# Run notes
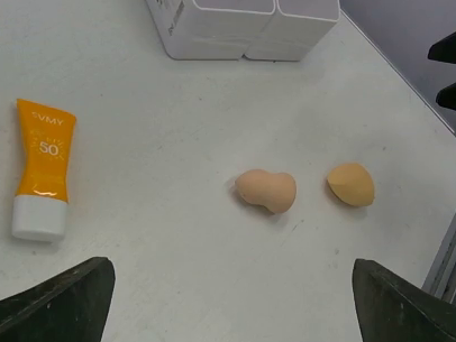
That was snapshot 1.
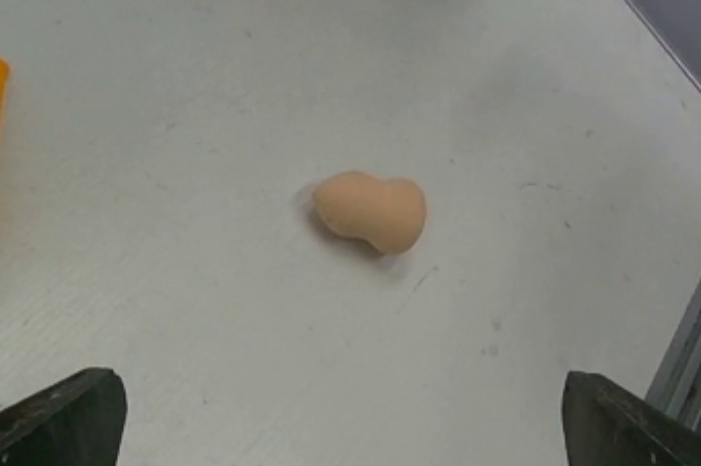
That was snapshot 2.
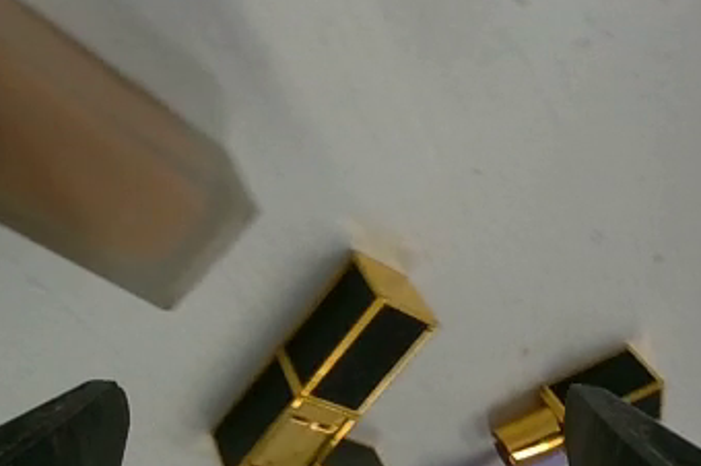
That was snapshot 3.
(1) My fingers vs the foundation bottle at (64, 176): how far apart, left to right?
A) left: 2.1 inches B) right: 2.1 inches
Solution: A)
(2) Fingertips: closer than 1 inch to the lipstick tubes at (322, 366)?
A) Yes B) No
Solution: B)
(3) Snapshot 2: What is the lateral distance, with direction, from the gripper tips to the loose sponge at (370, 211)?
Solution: right: 0.2 inches
